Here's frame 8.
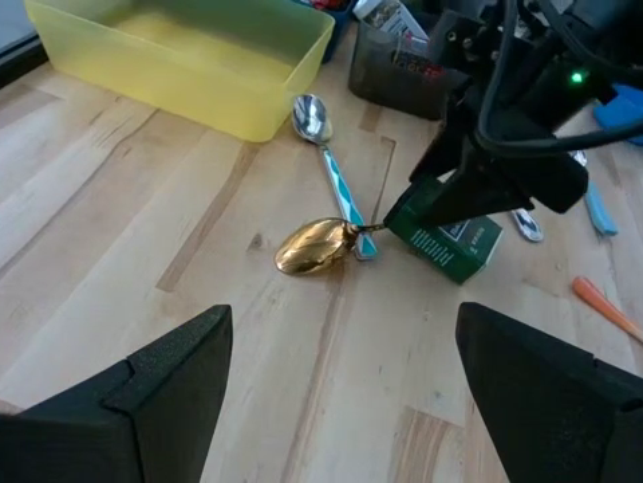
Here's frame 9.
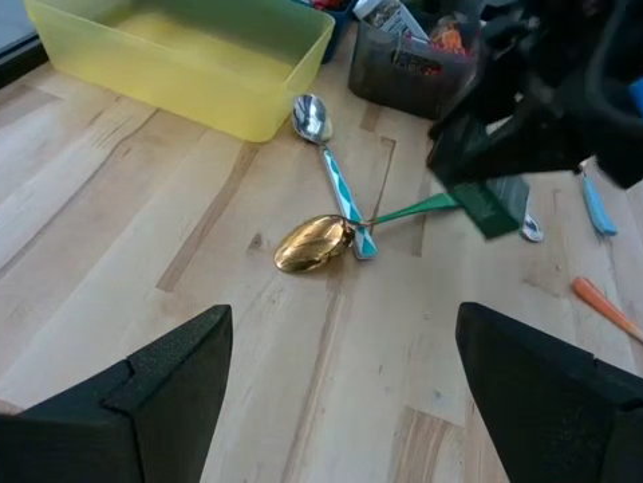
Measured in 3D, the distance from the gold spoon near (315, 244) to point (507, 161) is 14.1 cm.
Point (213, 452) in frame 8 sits 23.0 cm from the camera.
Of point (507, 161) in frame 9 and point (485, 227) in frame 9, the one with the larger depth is point (485, 227) in frame 9.
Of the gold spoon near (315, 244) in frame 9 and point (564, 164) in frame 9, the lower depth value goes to point (564, 164) in frame 9.
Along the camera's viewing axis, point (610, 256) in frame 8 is 41.4 cm out.
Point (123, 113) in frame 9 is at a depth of 39.8 cm.
